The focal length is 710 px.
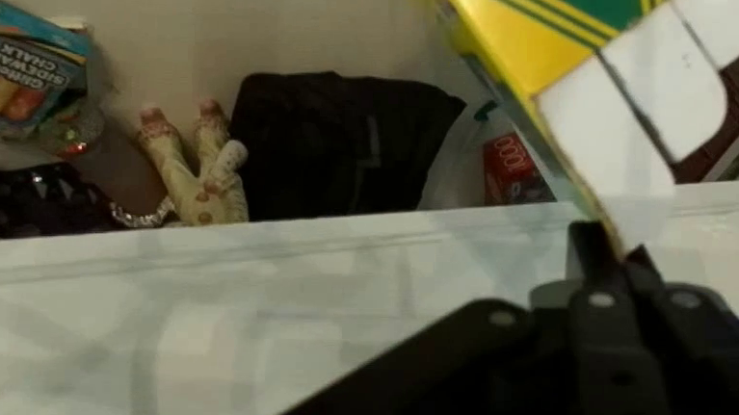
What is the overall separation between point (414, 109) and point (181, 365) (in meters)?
0.445

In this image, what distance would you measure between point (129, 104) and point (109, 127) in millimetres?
46

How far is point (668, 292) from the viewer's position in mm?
125

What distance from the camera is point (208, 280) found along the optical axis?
0.833ft

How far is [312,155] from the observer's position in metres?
0.606

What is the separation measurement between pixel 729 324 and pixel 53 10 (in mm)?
518

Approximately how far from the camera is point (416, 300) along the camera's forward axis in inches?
10.76

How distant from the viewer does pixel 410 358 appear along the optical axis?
0.109 meters

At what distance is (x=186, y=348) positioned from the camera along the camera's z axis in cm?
23.5

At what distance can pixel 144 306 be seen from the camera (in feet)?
0.789

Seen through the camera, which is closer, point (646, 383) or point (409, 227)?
point (646, 383)

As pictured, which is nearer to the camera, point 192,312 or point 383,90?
point 192,312

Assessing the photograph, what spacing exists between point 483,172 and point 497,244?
1.651ft

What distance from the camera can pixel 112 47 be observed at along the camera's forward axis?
560mm

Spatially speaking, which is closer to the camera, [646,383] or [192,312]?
[646,383]

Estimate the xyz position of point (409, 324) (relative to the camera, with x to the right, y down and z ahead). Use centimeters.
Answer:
(1.6, 4.3, 26.5)

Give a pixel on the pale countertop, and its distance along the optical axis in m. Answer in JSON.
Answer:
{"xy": [60, 367], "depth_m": 0.221}

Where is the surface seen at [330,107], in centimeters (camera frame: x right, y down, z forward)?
(-3.1, -8.5, 61.0)
